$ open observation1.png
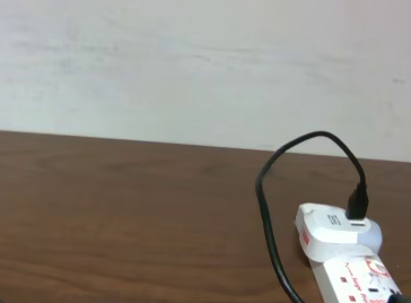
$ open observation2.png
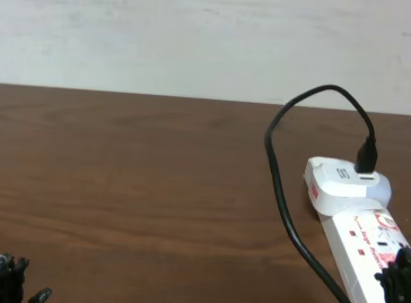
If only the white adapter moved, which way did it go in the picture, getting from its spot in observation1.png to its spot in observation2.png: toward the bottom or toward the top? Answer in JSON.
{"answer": "toward the top"}
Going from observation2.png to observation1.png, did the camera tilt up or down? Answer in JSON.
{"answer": "up"}
